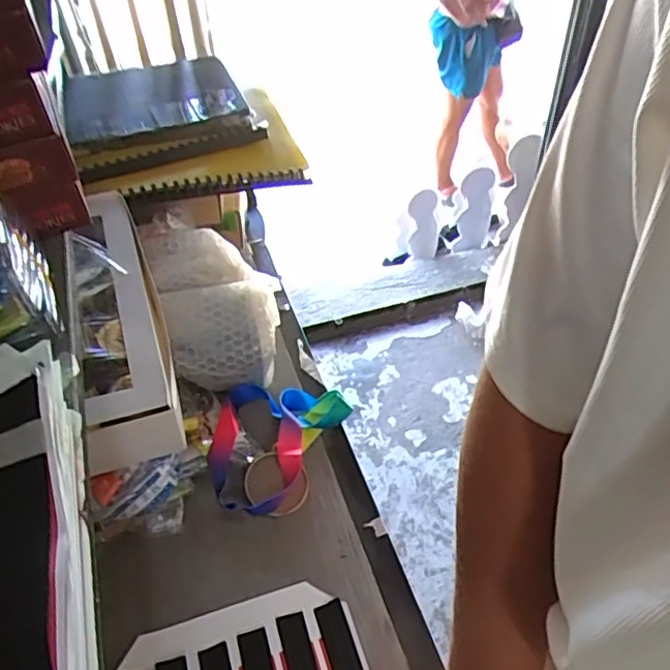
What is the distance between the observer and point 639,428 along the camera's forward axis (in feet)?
0.905

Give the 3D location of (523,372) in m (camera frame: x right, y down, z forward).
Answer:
(0.103, 0.021, 0.343)

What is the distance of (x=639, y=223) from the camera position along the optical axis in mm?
251

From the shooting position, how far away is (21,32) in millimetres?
374

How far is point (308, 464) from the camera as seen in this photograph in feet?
2.151

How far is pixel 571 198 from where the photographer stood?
30.2 centimetres

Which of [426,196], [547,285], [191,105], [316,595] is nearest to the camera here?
[547,285]

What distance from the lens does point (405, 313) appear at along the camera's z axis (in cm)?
184.6

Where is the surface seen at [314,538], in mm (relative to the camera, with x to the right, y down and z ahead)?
(-19, 195, 603)

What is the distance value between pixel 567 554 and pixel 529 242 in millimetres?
174

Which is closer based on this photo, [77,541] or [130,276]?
[77,541]

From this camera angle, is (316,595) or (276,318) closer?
(316,595)

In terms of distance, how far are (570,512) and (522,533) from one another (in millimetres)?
58

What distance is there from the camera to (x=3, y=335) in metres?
0.378

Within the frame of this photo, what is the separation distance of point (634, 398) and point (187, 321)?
19.22 inches

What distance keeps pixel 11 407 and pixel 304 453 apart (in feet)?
1.236

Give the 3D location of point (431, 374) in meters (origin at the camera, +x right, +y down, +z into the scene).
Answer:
(0.265, 0.109, 1.726)

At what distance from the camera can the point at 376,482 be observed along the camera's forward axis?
1.515 meters

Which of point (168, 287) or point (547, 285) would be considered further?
point (168, 287)

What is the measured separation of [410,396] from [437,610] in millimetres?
548

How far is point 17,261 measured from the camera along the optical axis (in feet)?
1.186

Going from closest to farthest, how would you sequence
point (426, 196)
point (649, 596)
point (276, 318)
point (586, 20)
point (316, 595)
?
1. point (649, 596)
2. point (316, 595)
3. point (276, 318)
4. point (586, 20)
5. point (426, 196)

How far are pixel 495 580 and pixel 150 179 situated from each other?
557 millimetres
